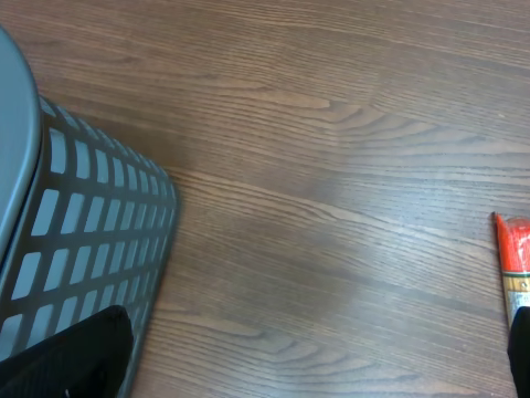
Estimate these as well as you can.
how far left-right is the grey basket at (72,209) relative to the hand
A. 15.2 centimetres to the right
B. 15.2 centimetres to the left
B.
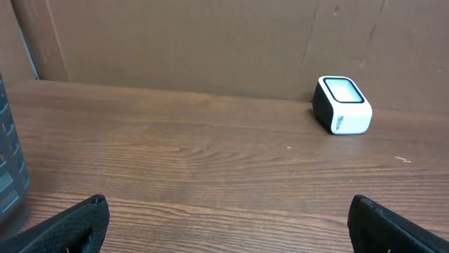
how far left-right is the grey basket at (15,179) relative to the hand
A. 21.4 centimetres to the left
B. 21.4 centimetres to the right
A.
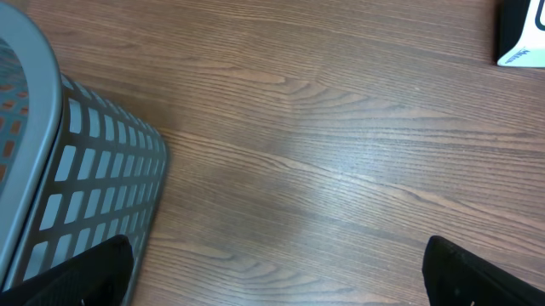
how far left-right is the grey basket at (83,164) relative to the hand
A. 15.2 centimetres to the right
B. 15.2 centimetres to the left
B.
